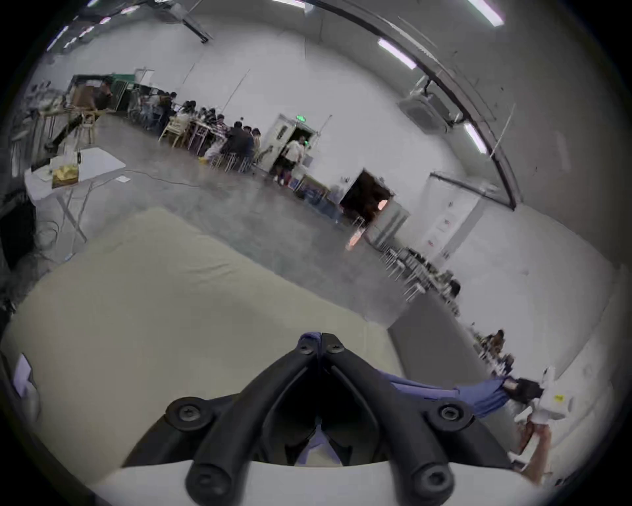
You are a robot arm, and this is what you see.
Input: Depth of pixel (x=163, y=220) from the viewer? Answer in meters.
Output: 0.88 meters
Input: Could you check which is nearer to the camera, pixel (x=253, y=122) or pixel (x=381, y=250)?
Output: Pixel (x=253, y=122)
Input: How far is pixel (x=466, y=257) from me, looking through this camera? Answer in meters.
Output: 5.84 meters
